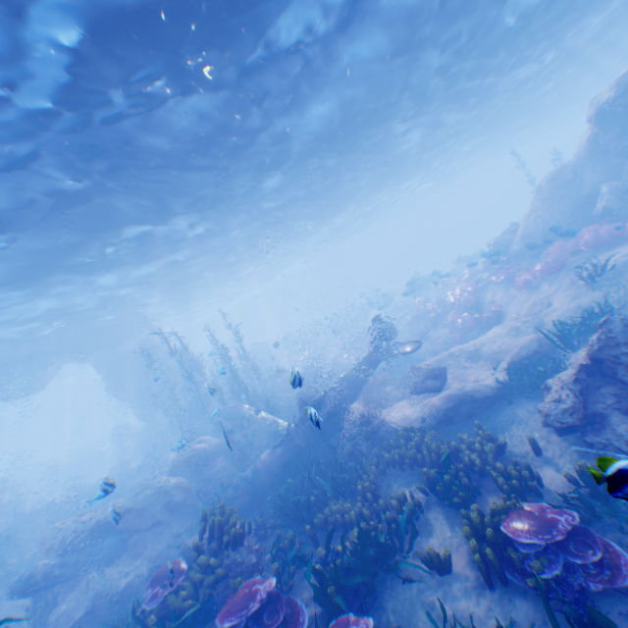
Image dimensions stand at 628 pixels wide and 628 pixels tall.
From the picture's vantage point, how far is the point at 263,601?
18.7 feet

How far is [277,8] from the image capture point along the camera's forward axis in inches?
319

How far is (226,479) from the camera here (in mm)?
14141

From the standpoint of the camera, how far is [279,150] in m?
15.0

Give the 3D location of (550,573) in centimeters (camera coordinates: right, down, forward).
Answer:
(349, 382, 462)

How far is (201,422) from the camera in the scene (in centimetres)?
2491

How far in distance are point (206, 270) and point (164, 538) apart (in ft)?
73.6

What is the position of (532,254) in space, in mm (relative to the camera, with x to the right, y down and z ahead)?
(13320, -3622, 19156)

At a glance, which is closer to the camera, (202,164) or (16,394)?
(202,164)

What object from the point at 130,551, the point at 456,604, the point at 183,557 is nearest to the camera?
the point at 456,604

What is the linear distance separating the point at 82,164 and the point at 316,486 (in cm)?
1240

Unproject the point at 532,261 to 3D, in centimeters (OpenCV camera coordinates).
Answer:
(1319, -317, 1897)

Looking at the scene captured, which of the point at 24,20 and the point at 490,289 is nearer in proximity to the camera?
the point at 24,20

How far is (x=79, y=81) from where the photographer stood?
7512 mm

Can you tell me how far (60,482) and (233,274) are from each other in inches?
1136

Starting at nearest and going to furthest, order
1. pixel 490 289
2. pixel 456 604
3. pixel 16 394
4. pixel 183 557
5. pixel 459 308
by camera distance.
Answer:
pixel 456 604 < pixel 183 557 < pixel 490 289 < pixel 459 308 < pixel 16 394

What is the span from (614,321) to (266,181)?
52.4ft

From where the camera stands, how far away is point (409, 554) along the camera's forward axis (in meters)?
6.43

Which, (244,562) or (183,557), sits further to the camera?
(183,557)

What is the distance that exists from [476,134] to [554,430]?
1213 inches

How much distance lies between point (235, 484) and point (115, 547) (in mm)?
5824

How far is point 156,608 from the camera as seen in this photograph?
22.7ft

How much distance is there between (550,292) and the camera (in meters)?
14.0
